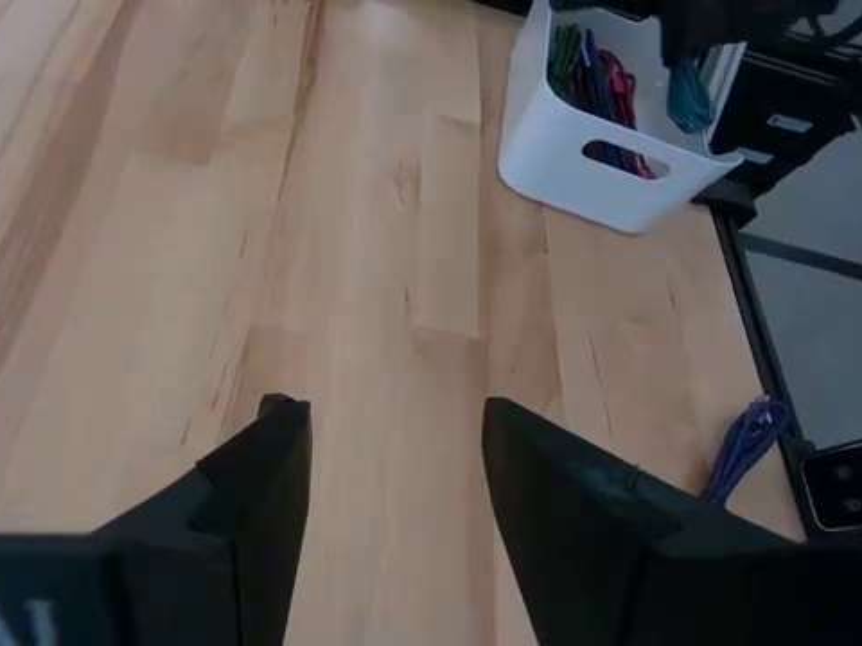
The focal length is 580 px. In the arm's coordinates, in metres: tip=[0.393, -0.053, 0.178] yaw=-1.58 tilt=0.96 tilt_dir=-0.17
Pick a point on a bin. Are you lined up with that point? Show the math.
Bin: pixel (555, 151)
Where the gripper would land if lowered straight down: (285, 596)
Offset right in the picture ≈ 0.158 m
Offset up in the picture ≈ 0.275 m
Picture right, in the arm's axes = (cos(yaw), sin(yaw)) = (cos(-1.58), sin(-1.58)) = (-0.009, -1.000)
Picture up, in the arm's axes = (-sin(yaw), cos(yaw)) = (1.000, -0.009)
Move = offset right × picture right + offset up × picture up = 0.158 × (-0.009, -1.000) + 0.275 × (1.000, -0.009) = (0.274, -0.160) m
New position = tip + move = (0.393, -0.053) + (0.274, -0.160) = (0.667, -0.213) m
Distance to move = √(0.274² + (-0.160)²) = 0.317 m
Lined up (within 0.02 m)? 0.317 ≥ 0.02, so no
